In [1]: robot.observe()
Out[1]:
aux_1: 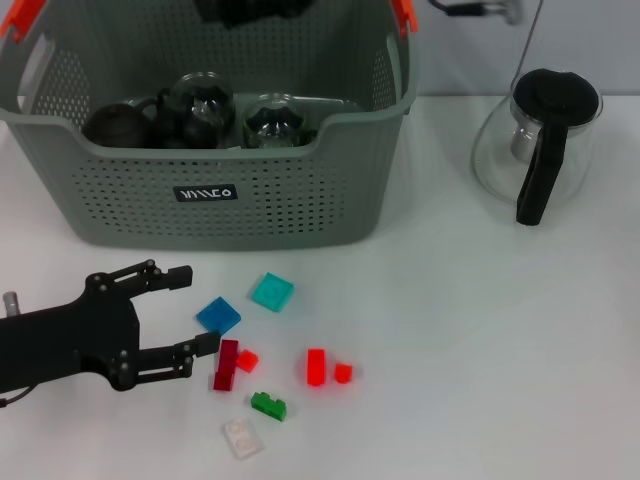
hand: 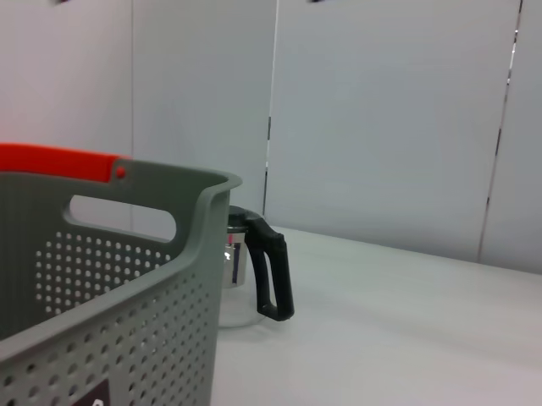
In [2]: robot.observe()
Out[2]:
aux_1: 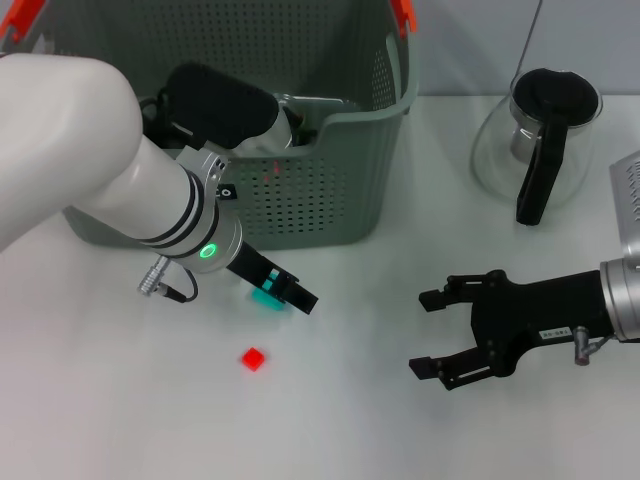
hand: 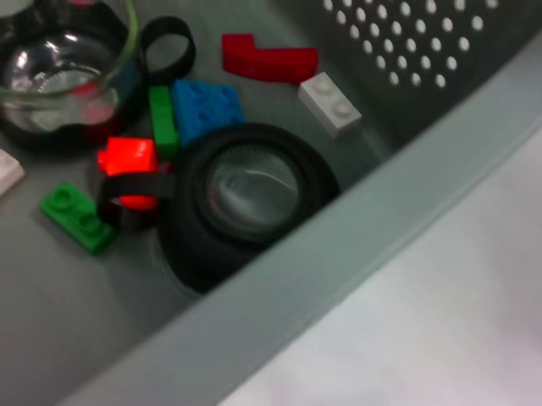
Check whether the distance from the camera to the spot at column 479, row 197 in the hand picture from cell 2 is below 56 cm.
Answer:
Yes.
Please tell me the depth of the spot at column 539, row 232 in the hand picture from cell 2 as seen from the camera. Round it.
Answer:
25 cm.
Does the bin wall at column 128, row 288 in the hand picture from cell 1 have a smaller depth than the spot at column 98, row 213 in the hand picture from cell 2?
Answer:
No.
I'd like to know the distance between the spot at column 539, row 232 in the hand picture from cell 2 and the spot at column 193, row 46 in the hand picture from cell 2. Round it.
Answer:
19 cm.
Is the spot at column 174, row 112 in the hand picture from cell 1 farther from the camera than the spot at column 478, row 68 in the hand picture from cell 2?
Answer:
Yes.
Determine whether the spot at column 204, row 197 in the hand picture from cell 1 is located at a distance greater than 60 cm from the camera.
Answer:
No.
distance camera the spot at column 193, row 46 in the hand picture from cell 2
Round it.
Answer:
25 cm.
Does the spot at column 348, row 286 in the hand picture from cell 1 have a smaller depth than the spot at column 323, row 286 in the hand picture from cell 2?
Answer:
No.
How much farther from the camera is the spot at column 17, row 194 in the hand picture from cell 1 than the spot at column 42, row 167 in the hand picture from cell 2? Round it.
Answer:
21 cm.
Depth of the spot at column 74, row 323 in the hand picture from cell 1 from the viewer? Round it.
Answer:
21 cm.
